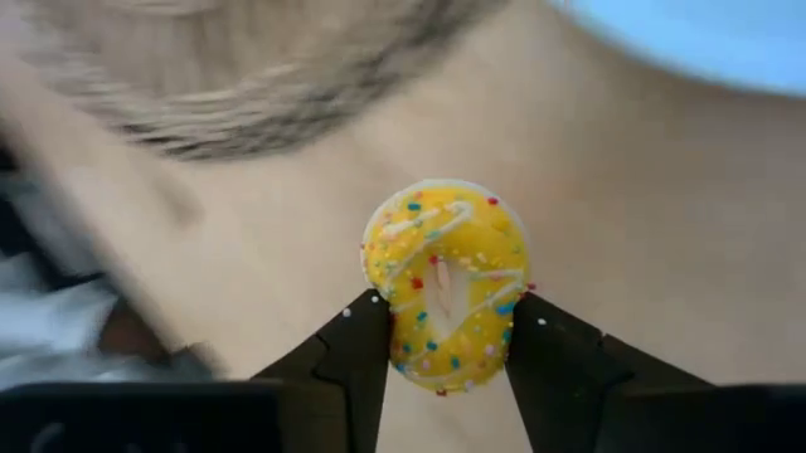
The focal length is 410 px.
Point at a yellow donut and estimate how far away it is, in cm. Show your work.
Position in the image: (443, 247)
Edges: (423, 183), (483, 381)
Size in pixels = √((483 − 423)² + (381 − 183)²) = 207 px
Physical size ≈ 4.5 cm
Depth = focal length × physical size ÷ size in pixels = 410 × 4.5 ÷ 207 = 8.9 cm
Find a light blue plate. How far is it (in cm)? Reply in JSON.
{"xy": [659, 29], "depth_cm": 9.6}
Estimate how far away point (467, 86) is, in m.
0.126
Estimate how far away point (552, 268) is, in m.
0.129
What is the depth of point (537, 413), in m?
0.082
